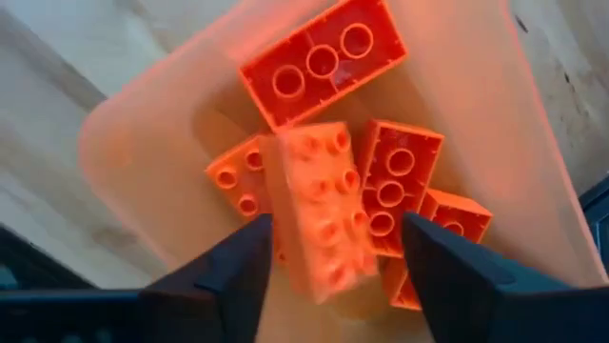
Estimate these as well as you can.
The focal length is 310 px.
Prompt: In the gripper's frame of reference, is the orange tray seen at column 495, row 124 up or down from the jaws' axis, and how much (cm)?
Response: 2.2 cm up.

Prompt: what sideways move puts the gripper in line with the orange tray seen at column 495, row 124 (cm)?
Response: 8.8 cm right.

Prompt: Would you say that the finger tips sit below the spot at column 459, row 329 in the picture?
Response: No.

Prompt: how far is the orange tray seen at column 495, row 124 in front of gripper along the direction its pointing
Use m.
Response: 0.067 m.

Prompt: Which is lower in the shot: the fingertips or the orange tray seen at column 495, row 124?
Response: The fingertips.

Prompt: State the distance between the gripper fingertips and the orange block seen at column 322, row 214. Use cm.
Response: 0.8 cm.

